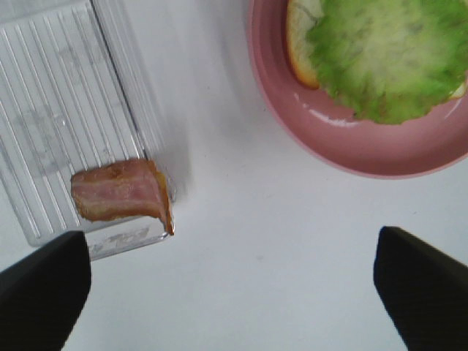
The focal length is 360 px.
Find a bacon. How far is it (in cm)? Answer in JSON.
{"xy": [121, 191], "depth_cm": 28.1}
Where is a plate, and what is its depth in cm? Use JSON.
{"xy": [365, 156], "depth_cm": 28.1}
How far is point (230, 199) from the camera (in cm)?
29.3
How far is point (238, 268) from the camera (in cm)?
30.2
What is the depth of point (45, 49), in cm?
27.0
